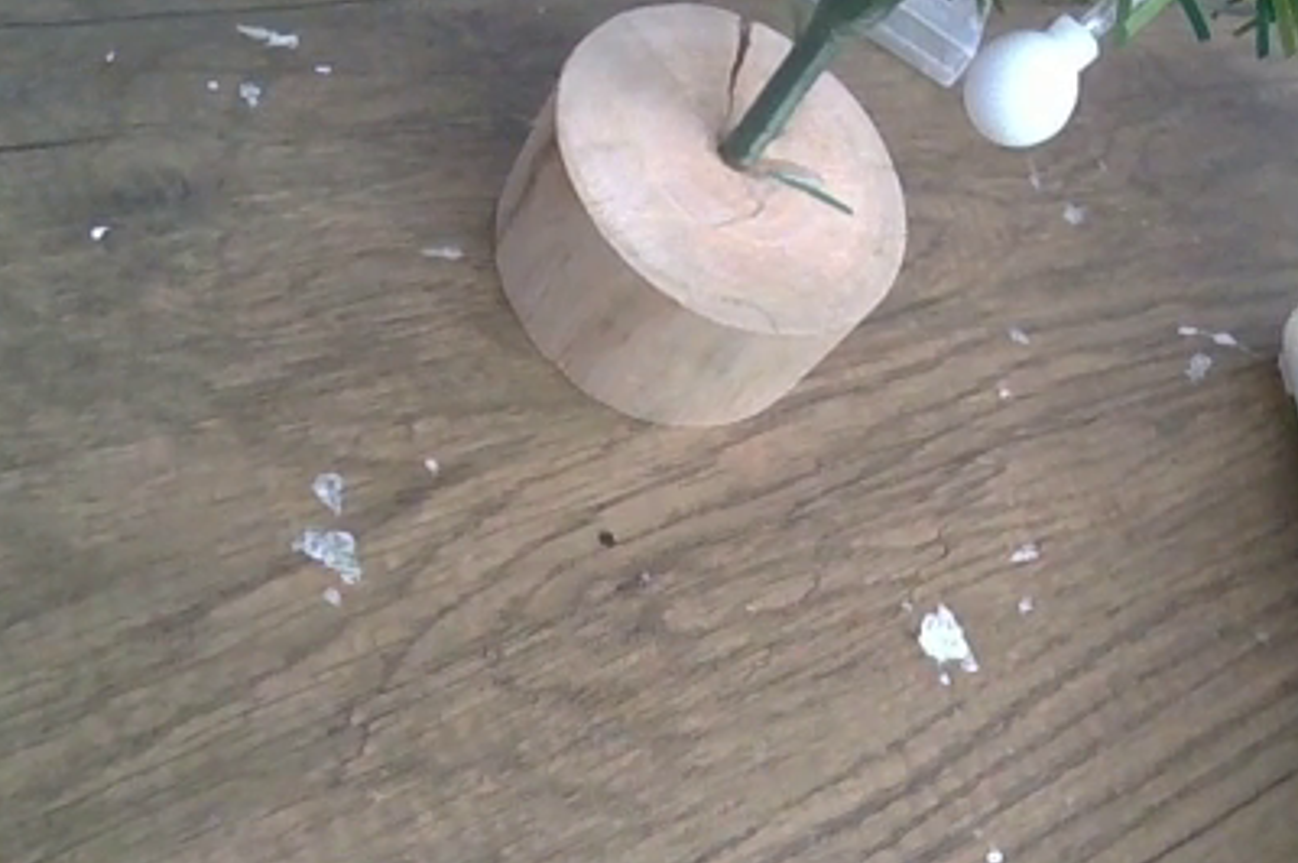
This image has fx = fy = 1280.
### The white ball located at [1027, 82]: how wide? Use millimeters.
15

